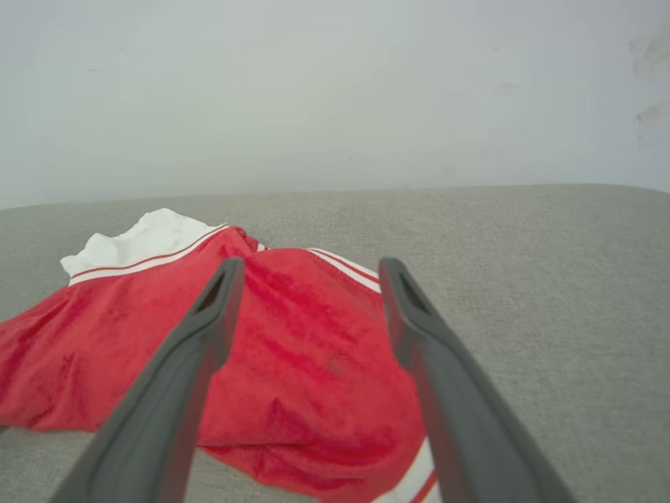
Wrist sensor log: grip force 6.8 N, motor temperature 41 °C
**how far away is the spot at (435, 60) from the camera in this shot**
49.7 cm.

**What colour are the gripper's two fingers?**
Dark grey

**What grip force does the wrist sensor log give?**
6.8 N

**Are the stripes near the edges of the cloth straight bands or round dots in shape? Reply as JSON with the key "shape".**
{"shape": "bands"}

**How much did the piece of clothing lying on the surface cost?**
The photo doesn't show its price, so I can't tell.

